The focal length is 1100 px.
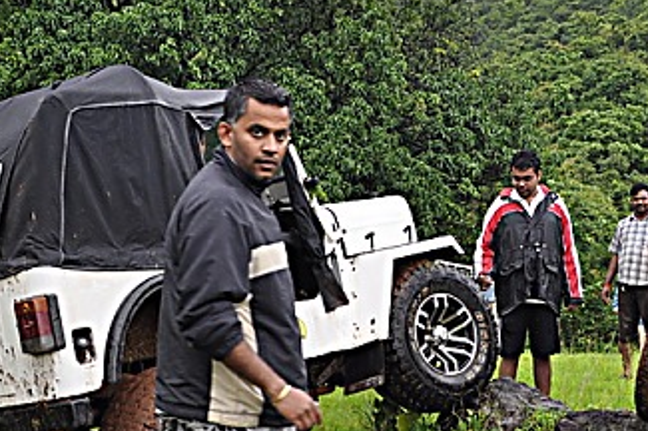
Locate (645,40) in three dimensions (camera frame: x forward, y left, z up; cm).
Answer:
(5978, -1757, 954)

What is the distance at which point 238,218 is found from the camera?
3.43 metres

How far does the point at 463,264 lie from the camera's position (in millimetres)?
7383

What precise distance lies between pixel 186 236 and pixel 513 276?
4.86 m

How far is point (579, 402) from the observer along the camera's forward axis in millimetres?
8927

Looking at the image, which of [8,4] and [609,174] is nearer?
[8,4]

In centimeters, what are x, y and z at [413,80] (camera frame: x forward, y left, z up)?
(2847, -233, 343)

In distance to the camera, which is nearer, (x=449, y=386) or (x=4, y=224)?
(x=4, y=224)

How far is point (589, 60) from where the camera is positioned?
56.5 m

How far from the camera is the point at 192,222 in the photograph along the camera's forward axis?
344cm

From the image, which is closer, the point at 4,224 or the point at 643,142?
the point at 4,224

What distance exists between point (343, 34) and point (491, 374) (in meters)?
18.0

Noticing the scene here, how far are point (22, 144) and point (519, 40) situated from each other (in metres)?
63.8

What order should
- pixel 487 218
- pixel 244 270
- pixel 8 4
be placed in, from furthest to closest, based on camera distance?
1. pixel 8 4
2. pixel 487 218
3. pixel 244 270

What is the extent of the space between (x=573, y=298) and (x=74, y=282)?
415 cm

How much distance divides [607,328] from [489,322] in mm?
22629

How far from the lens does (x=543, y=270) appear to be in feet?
25.8

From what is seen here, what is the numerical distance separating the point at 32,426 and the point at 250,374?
2088 mm

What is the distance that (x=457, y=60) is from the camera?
32.4 metres

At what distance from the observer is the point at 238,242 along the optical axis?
11.2 ft

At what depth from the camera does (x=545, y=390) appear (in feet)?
27.0

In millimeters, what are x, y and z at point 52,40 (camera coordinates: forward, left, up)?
(22173, 5165, 3316)

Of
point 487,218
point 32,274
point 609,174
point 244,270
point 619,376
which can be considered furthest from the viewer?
point 609,174
